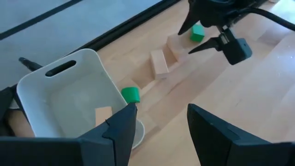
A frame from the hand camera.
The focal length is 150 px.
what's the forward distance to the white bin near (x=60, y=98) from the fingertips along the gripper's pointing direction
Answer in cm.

18.7 cm.

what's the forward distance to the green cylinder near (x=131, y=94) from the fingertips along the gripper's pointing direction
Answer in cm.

19.3 cm.

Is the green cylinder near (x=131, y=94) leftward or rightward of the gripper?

left

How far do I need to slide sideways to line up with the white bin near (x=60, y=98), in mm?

For the white bin near (x=60, y=98): 197 mm left.

